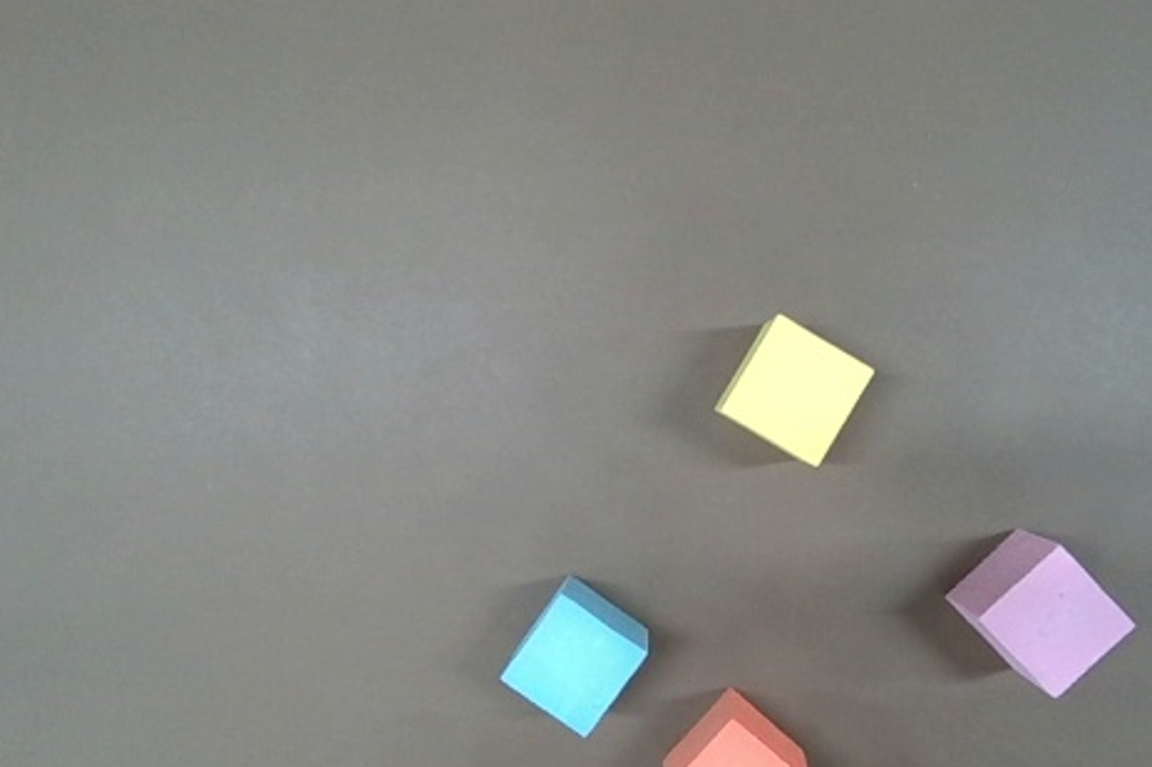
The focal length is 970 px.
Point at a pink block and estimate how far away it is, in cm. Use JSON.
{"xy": [1031, 599], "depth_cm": 52.2}
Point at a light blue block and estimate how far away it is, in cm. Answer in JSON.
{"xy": [584, 649], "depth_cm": 53.7}
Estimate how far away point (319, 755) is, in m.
0.610
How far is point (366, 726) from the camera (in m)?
0.607
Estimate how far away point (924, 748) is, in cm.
59.3
